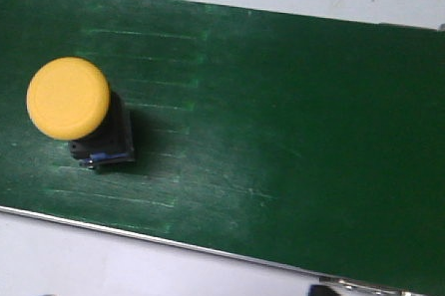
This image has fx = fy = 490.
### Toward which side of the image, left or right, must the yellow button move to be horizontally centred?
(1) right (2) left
(1)

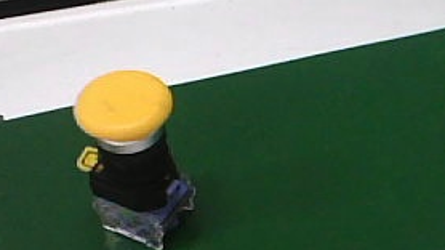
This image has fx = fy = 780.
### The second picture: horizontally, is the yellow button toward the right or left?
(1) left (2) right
(1)

